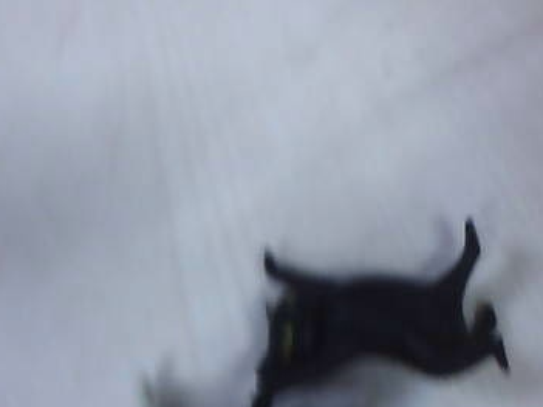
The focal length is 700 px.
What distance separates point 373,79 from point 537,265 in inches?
2.57

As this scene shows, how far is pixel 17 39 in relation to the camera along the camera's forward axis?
8.54 inches

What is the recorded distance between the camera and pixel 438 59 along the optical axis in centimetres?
18.6

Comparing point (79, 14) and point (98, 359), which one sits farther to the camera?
point (79, 14)

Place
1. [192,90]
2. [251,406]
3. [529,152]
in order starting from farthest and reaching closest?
[192,90] → [529,152] → [251,406]

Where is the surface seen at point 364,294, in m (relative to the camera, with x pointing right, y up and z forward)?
(0.021, -0.021, 0.157)

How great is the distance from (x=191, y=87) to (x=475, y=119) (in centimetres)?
7.9

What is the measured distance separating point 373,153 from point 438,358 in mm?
60

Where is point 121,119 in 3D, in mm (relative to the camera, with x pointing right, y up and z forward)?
(-41, 23, 201)

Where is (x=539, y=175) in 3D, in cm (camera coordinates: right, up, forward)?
(6.7, 0.7, 17.1)

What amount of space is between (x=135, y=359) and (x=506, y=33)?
5.05 inches

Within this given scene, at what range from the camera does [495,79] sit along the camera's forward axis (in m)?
0.181

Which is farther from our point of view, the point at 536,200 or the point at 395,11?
the point at 395,11

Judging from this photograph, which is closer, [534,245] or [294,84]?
[534,245]

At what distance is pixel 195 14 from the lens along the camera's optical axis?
0.207 m

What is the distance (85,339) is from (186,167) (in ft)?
0.168

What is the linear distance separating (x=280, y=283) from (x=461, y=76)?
7.2cm

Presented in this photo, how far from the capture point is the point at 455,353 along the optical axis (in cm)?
14.3

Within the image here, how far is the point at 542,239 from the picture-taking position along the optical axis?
6.53 inches

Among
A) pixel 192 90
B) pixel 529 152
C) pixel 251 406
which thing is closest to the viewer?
pixel 251 406

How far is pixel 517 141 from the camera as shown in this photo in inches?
6.88

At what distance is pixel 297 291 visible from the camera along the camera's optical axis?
165mm

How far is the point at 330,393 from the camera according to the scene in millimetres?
166
